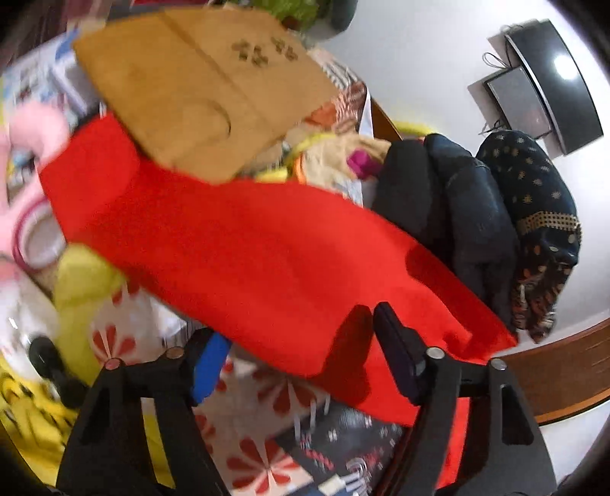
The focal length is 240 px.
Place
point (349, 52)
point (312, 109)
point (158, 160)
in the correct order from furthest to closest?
point (349, 52), point (312, 109), point (158, 160)

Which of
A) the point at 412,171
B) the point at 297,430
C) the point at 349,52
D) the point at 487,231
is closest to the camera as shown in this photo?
the point at 297,430

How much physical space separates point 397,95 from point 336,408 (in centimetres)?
143.9

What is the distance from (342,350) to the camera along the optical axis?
0.359 ft

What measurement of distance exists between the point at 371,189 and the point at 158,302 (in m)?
0.265

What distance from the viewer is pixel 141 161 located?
6.91 inches

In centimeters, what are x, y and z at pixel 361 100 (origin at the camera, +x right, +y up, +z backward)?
(18.8, 48.3, -66.0)

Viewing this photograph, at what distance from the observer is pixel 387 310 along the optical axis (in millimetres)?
101

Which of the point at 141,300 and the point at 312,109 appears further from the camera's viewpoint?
the point at 312,109

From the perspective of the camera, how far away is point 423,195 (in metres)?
0.230

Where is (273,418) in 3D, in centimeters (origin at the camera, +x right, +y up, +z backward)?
(-1.6, -8.5, -9.2)

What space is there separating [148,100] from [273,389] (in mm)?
293

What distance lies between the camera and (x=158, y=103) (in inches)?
7.34

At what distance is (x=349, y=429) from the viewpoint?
0.101m

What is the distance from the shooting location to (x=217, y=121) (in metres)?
0.239

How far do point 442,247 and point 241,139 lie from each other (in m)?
0.255

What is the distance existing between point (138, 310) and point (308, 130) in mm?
514

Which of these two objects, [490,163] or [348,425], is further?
[490,163]

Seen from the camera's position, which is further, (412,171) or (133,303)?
(412,171)

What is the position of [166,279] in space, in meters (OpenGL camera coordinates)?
(-0.063, -0.015, -0.092)

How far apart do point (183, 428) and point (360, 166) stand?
14.70 inches

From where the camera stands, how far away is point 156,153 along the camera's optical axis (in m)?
0.184

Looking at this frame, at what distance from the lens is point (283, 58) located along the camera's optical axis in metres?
0.370
